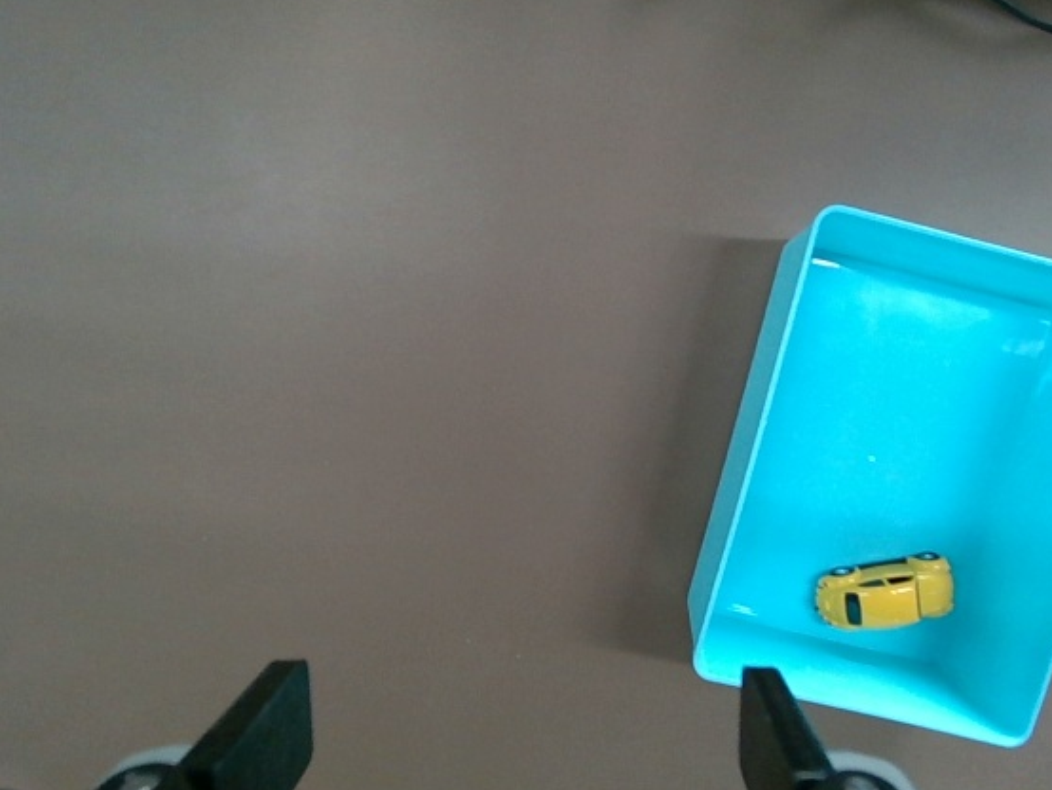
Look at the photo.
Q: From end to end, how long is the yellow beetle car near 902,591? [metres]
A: 0.105 m
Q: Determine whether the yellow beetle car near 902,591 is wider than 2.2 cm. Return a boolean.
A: true
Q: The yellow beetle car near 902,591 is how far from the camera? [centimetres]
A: 55.4 cm
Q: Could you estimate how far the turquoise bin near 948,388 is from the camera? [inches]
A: 22.5 in
